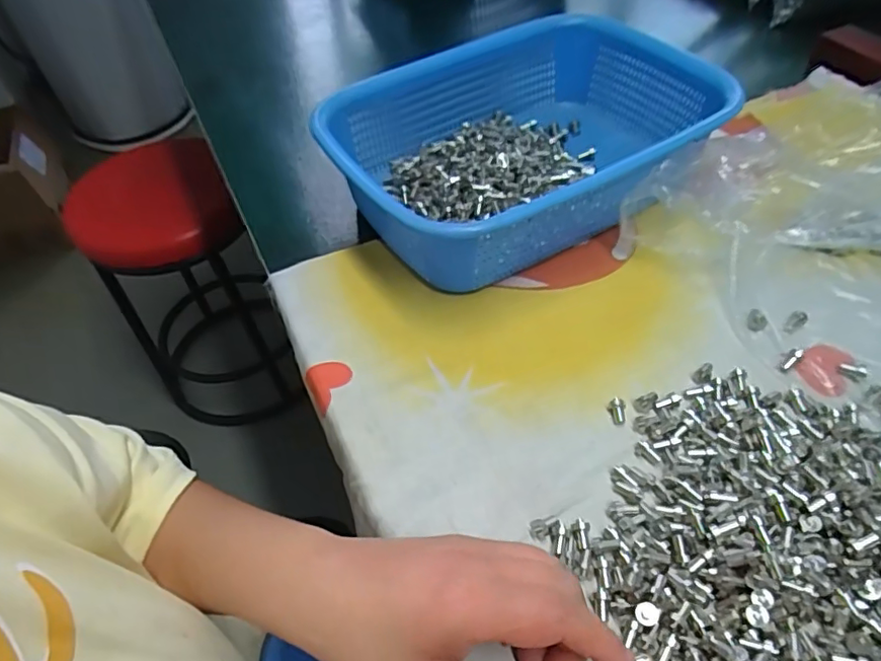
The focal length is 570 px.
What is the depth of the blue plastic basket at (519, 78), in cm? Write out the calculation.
Opposite edges: (377, 233), (723, 70)
Actual size ~ 29.3 cm
Apparent size = sqrt((723 - 377)**2 + (233 - 70)**2) = 382 px
Depth = focal length * actual size / apparent size = 570 * 29.3 / 382 = 43.7 cm
